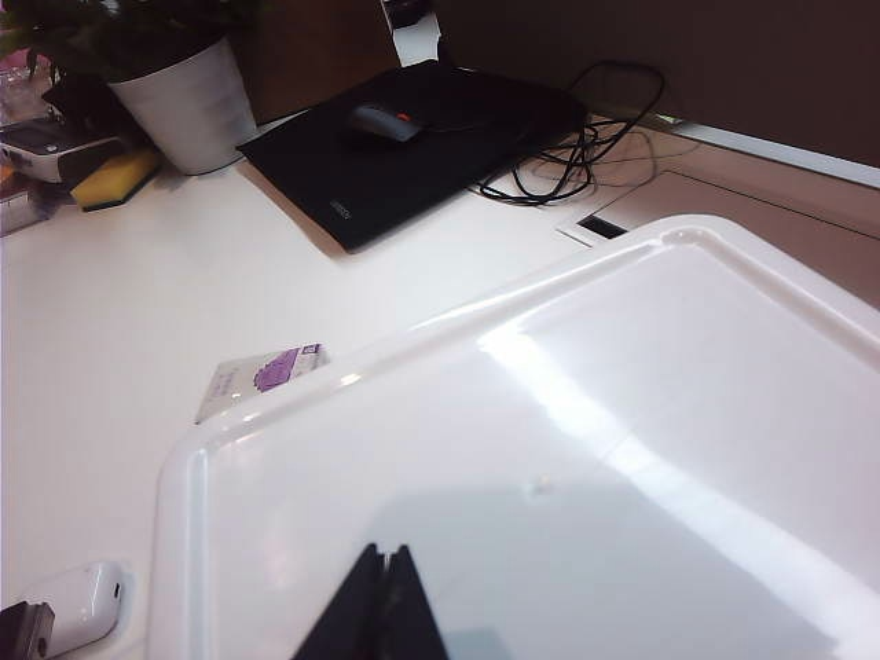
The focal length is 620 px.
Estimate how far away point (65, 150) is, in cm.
84.7
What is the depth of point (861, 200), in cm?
41.7
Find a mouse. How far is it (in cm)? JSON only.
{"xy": [371, 117], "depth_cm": 65.1}
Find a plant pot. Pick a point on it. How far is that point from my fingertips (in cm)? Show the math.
Where the fingertips would meet: at (389, 572), depth ≈ 9.6 cm
Plant pot: at (190, 103), depth ≈ 75.4 cm
Forward = object depth - fingertip depth = 75.4 - 9.6 = 65.8 cm
Right of the fingertips ≈ -30.0 cm
Down from the fingertips ≈ -30.7 cm
Straight-line distance = sqrt(forward^2 + right^2 + down^2) = sqrt(65.8^2 + (-30.0)^2 + (-30.7)^2) = 78.6 cm
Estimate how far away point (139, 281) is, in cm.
62.4
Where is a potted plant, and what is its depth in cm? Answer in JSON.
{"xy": [160, 51], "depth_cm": 72.4}
